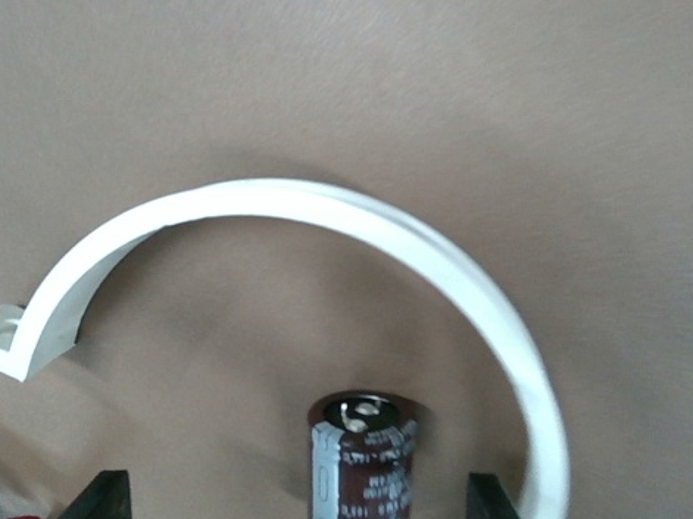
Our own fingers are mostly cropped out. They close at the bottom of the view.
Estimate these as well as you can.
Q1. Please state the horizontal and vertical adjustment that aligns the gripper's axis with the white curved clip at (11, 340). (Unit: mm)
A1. left 86 millimetres and up 46 millimetres

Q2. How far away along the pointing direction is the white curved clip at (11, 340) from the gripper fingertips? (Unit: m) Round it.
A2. about 0.01 metres

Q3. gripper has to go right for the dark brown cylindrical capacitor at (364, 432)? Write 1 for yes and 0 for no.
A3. 1

